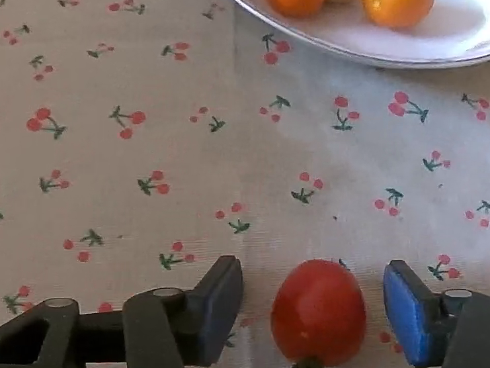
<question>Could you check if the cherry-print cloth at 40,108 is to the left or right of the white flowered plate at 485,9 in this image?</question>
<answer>left</answer>
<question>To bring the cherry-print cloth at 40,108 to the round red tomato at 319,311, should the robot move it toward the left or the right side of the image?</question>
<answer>right</answer>
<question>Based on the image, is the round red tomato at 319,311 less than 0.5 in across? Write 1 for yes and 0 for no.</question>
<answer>0</answer>
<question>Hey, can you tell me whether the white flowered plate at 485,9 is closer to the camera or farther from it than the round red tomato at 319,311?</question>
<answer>farther</answer>
